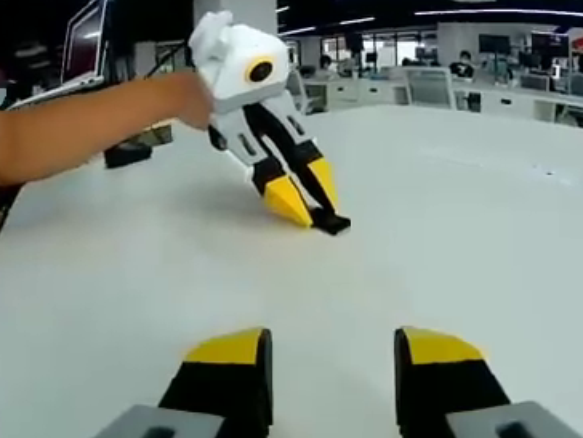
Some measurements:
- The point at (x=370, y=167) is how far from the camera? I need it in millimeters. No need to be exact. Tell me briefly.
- Its depth is about 427 mm.
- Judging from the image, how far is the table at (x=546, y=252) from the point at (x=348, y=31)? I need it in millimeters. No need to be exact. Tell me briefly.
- About 5574 mm.
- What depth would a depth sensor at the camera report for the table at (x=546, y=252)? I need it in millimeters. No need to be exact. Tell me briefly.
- Close to 201 mm.
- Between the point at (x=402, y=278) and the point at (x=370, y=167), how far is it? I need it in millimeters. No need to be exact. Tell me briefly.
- Looks like 245 mm.
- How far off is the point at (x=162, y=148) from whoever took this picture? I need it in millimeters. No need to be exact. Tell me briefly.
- About 675 mm.
